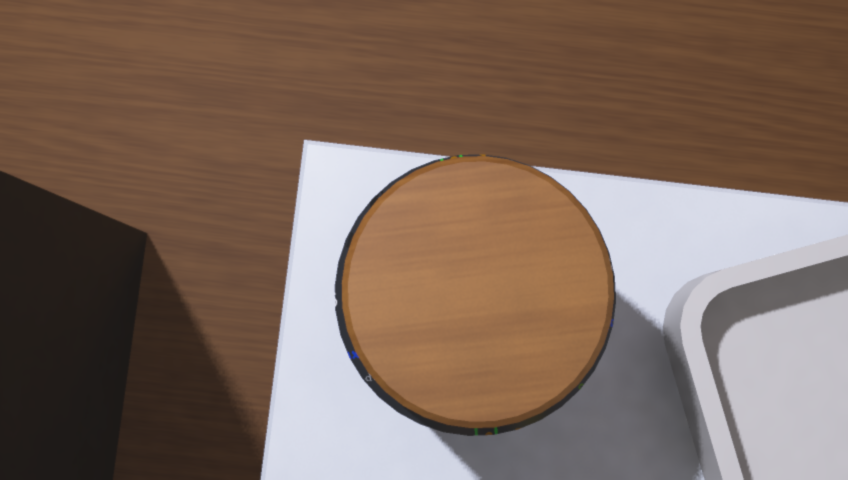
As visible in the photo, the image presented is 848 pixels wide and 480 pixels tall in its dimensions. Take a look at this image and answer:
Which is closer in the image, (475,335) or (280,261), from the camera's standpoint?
(475,335)

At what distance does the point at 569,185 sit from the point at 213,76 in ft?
2.85

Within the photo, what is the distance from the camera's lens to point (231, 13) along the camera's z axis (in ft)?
4.26

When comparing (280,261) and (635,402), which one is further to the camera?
(280,261)

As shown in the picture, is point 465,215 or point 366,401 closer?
point 465,215

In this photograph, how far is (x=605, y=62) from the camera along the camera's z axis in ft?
4.24

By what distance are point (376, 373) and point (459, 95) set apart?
0.96 meters

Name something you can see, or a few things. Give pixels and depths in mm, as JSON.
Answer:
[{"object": "jar", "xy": [475, 295], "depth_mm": 353}]

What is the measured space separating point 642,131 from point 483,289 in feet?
3.17

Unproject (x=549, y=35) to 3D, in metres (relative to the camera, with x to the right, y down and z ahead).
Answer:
(0.138, -0.224, 1.295)

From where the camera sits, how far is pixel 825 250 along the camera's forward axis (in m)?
0.45

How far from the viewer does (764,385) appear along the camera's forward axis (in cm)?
47.8

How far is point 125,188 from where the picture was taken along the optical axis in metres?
1.28

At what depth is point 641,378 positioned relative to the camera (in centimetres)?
48.1

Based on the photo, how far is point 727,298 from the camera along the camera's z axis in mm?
481

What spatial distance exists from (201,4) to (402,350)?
3.343 ft

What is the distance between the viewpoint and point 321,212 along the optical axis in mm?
488

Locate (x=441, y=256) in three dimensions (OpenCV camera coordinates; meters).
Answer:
(0.005, 0.005, 0.354)
